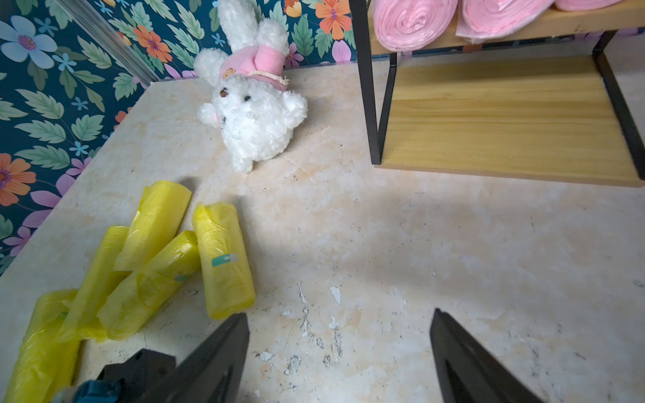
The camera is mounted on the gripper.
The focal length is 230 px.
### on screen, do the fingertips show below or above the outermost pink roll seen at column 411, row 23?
below

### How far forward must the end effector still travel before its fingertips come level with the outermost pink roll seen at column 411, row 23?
110 millimetres

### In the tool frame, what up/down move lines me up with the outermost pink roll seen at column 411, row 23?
115 millimetres up

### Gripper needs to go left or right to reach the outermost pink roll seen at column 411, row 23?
right

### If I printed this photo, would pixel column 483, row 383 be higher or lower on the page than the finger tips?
lower

